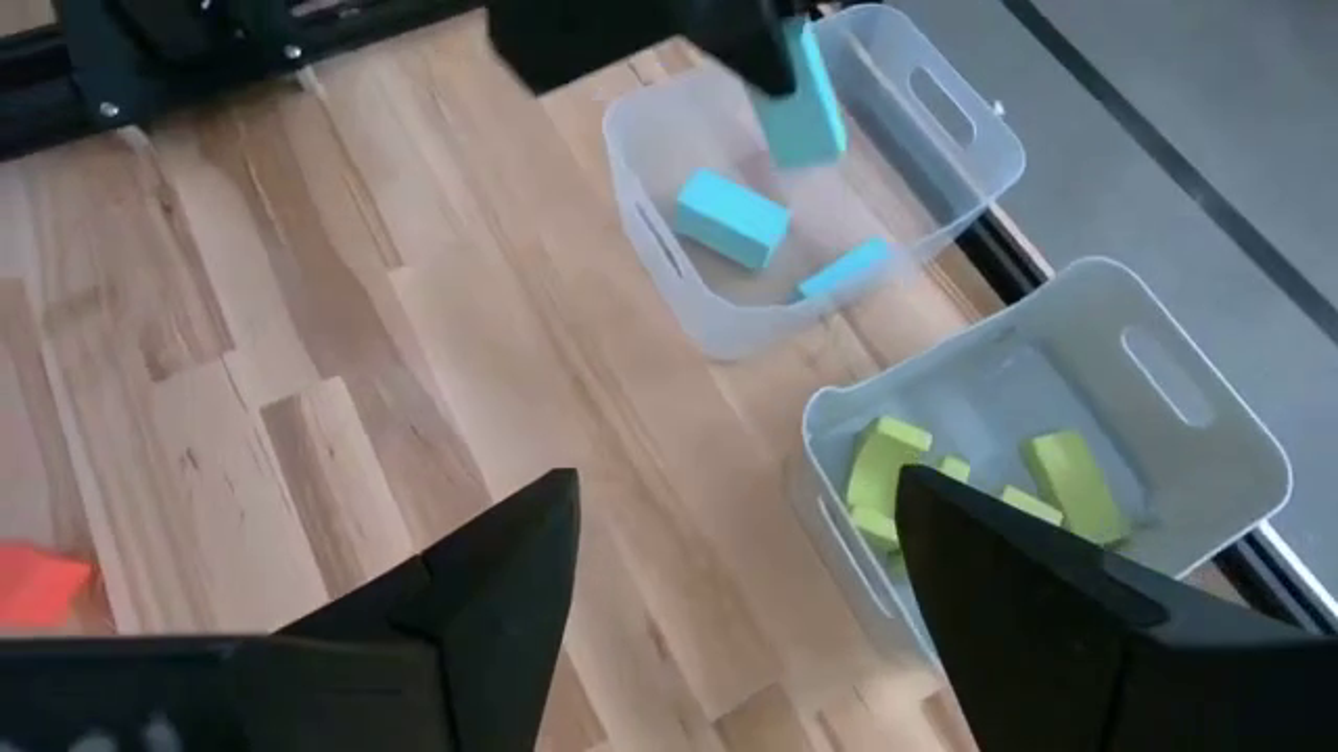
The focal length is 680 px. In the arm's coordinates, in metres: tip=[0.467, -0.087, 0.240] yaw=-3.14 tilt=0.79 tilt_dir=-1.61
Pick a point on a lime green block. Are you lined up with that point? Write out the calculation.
Lime green block: at (1067, 473)
Where the gripper would land if lowered straight down: (683, 620)
Error right in the picture: about 0.202 m
Error up in the picture: about 0.075 m
Picture right, in the arm's axes = (cos(yaw), sin(yaw)) = (cos(-3.14), sin(-3.14)) = (-1.000, -0.002)
Picture up, in the arm's axes = (-sin(yaw), cos(yaw)) = (0.002, -1.000)
Move = error right * picture right + error up * picture up = 0.202 * (-1.000, -0.002) + 0.075 * (0.002, -1.000) = (-0.202, -0.075) m
Goal = tip + move = (0.467, -0.087) + (-0.202, -0.075) = (0.265, -0.162) m
Length of the move = sqrt((-0.202)^2 + (-0.075)^2) = 0.215 m
Lined up (within 0.02 m)? 0.215 >= 0.02, so no
